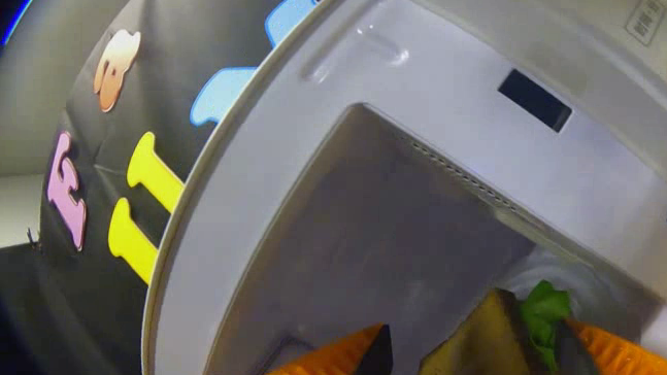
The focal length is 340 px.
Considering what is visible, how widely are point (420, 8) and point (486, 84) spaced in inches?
1.36

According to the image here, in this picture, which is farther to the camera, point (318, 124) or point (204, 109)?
point (204, 109)

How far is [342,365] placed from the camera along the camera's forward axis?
0.347 ft

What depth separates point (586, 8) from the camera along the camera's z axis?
0.051m

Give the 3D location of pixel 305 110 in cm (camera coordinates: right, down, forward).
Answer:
(-0.9, -2.4, 9.5)

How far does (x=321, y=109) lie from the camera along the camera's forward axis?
9.4 centimetres

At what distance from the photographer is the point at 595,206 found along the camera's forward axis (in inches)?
3.11

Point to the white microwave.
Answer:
[462, 120]

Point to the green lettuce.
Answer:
(546, 315)

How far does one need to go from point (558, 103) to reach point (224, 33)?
2.276 ft

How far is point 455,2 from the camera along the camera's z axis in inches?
3.09

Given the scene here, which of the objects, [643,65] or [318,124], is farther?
[318,124]

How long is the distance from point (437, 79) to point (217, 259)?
92mm

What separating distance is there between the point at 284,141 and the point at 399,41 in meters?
0.046

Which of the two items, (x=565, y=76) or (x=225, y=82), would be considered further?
(x=225, y=82)

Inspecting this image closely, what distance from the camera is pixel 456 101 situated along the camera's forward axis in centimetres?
8.7

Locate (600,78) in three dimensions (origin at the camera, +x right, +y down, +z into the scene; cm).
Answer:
(6.6, -3.5, 6.3)

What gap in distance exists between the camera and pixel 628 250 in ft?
0.251

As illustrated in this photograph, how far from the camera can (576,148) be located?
7.9 centimetres
